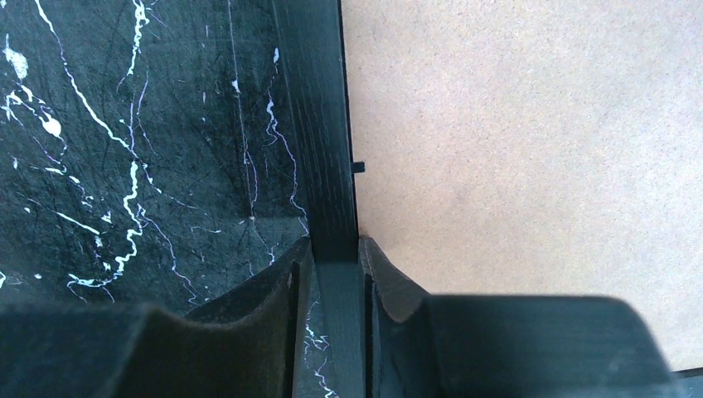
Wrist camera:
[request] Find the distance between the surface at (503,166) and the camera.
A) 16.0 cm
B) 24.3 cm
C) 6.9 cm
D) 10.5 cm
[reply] A
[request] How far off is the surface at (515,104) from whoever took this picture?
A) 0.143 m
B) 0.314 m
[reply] A
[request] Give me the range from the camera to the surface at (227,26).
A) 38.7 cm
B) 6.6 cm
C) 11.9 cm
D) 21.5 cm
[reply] C
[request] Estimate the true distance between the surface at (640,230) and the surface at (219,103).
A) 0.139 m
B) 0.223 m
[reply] B
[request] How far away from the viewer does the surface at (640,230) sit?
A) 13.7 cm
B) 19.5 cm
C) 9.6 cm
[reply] B
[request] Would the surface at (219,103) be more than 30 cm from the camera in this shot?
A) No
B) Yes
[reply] A
